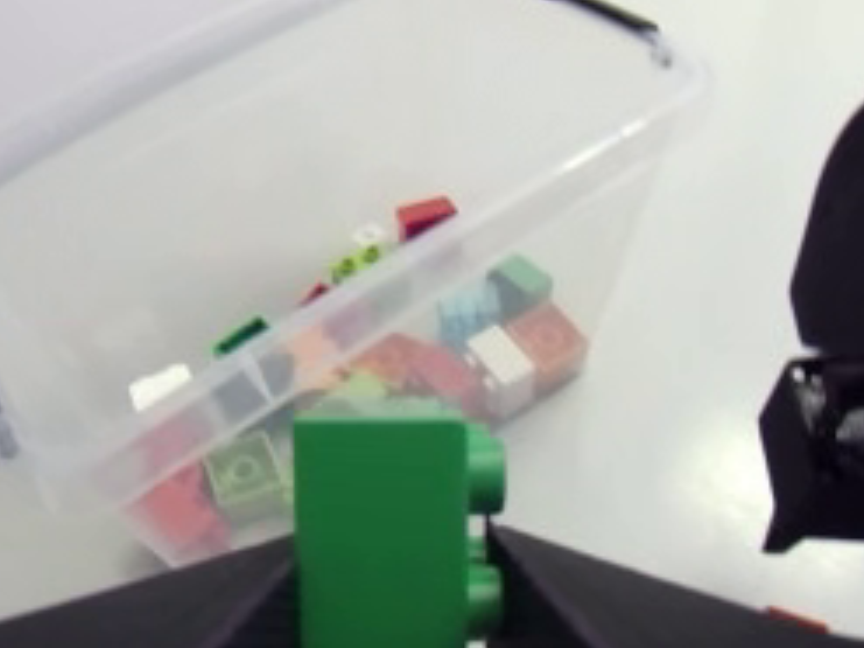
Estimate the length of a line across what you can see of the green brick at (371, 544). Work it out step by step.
True span ~ 2.2 cm
Edge pixels: (295, 544), (477, 544)
Apparent span = 477 - 295 = 182 px
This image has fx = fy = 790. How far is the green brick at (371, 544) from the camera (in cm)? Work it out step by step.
Distance = focal length * true span / apparent span = 790 * 2.2 / 182 = 9.5 cm
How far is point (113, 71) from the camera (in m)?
0.31
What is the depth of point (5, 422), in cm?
19.6
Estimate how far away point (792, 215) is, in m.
0.47
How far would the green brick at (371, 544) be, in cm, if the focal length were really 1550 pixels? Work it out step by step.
Distance = focal length * true span / apparent span = 1550 * 2.2 / 182 = 18.7 cm
